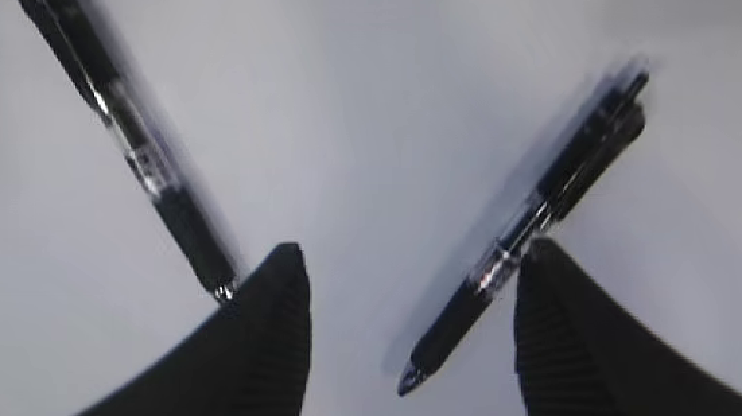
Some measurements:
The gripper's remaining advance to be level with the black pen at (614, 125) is 0.09 m.
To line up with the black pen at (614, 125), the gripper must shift right.
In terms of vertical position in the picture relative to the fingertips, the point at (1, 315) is further down.
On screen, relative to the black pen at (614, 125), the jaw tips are lower.
